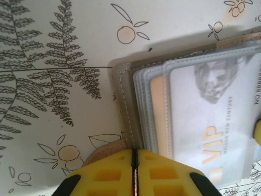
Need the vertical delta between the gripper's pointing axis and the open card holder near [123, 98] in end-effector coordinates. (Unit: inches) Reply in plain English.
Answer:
To bring the jaws onto the open card holder near [123, 98] vertically in the wrist view, the gripper should travel 1.5 in up.
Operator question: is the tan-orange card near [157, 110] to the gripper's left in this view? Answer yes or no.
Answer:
No.
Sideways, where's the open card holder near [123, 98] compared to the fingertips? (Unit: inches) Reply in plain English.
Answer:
Lining my fingers up with the open card holder near [123, 98] takes a sideways move of 0.2 in to the left.
